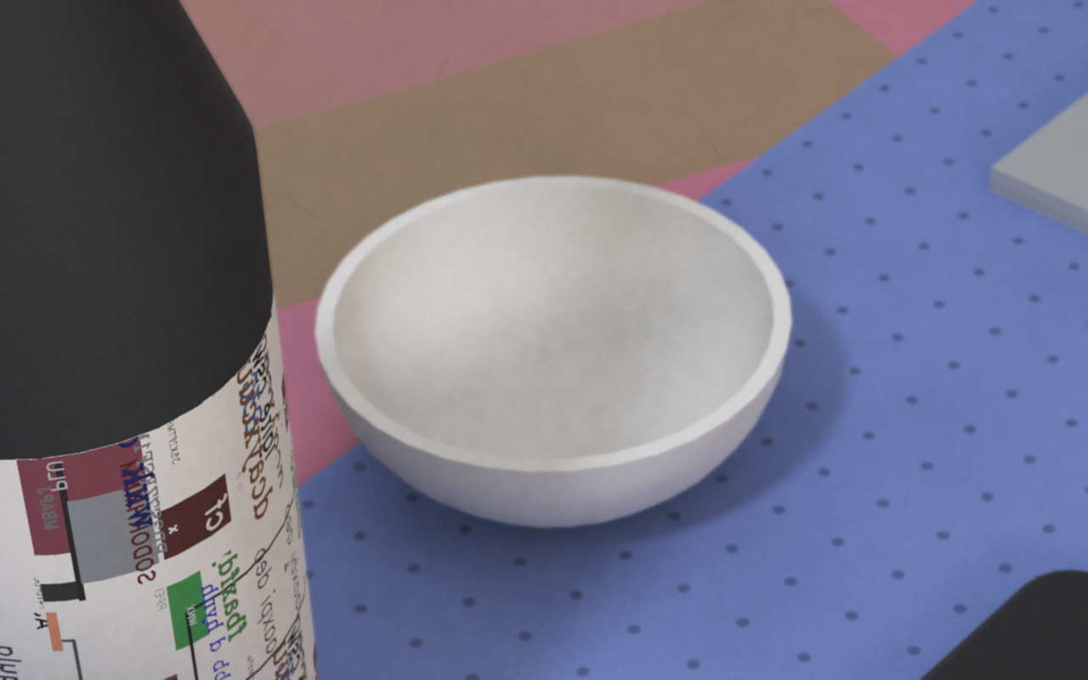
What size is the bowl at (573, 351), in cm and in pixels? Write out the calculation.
True span ≈ 8.1 cm
Endpoints: (319, 351), (784, 351)
Span in the image = 784 − 319 = 465 px
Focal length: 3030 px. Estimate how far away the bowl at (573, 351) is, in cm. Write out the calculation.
Depth = focal length × true span ÷ span in the image = 3030 × 8.1 ÷ 465 = 52.8 cm
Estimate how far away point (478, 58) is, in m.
0.653
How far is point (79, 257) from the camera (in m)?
0.362
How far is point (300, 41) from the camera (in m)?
0.660
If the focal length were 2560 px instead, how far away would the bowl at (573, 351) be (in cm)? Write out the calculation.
Depth = focal length × true span ÷ span in the image = 2560 × 8.1 ÷ 465 = 44.6 cm
